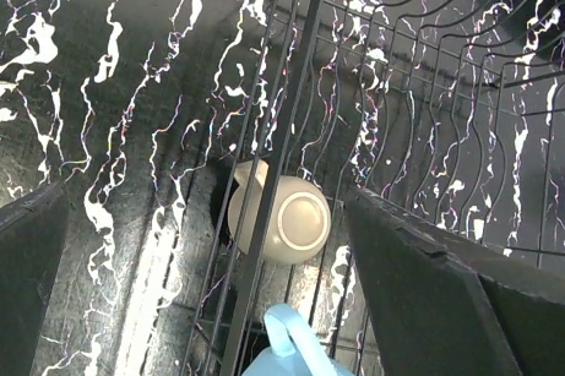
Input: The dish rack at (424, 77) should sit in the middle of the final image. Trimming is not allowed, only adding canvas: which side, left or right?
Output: Right
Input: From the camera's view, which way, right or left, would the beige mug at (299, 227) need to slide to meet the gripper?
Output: Left
